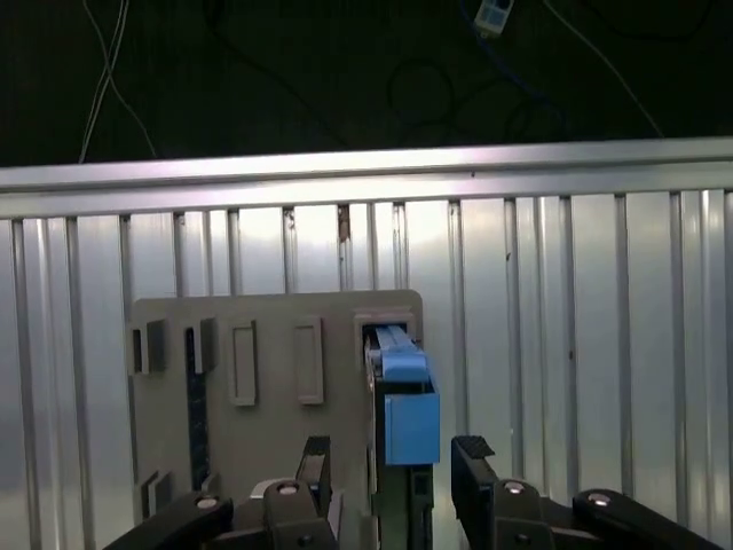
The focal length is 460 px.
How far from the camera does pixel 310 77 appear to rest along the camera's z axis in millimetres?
1141

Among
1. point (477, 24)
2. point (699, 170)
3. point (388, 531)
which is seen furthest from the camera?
point (477, 24)

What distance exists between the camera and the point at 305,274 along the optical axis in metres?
0.328

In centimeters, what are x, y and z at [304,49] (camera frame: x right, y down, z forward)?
(-15.1, -58.0, 114.0)

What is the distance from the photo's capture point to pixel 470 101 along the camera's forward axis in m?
1.137

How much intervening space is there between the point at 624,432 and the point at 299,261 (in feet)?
0.879

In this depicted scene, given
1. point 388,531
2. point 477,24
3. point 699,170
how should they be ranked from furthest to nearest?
1. point 477,24
2. point 699,170
3. point 388,531

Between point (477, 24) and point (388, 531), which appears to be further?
point (477, 24)

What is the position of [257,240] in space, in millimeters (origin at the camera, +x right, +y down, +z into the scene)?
(-77, -29, 329)

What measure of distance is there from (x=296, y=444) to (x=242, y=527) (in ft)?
0.741

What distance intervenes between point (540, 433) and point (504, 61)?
1.069 meters

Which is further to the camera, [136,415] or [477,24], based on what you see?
[477,24]

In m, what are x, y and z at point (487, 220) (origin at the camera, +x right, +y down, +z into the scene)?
(0.089, -0.043, 0.327)

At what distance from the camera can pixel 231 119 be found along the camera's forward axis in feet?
3.753

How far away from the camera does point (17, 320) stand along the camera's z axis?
0.330m

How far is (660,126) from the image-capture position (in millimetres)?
1138

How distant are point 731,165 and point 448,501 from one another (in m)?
0.316

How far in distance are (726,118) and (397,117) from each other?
0.834m

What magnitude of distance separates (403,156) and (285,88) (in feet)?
3.064

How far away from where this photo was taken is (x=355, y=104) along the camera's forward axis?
113.9 cm

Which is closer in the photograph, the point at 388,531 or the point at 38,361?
the point at 388,531

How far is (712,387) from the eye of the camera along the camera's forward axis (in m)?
0.326

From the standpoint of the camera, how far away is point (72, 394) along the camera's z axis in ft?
1.087
